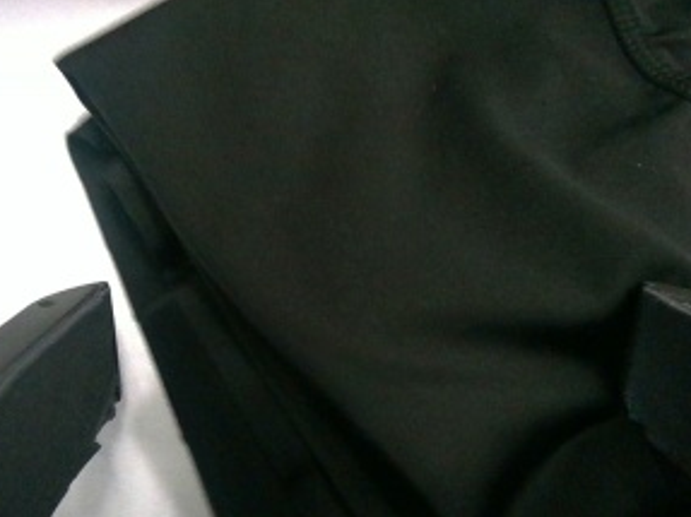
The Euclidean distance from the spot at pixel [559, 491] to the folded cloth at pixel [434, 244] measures 4cm.
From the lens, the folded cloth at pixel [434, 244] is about 9cm away.
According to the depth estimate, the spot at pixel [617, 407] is 9cm from the camera.
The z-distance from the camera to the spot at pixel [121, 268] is 9cm.
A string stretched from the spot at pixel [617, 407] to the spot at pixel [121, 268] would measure 9cm.
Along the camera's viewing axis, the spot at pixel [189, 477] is 9cm out.
